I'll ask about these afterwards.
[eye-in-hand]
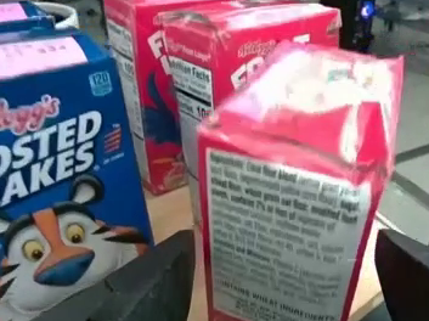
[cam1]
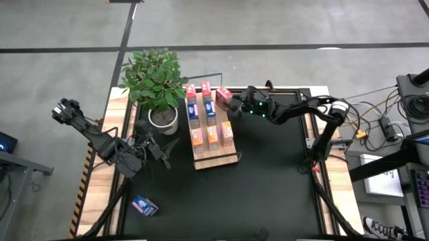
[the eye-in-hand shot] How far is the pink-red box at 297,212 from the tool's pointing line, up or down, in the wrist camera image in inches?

up by 0.8 inches

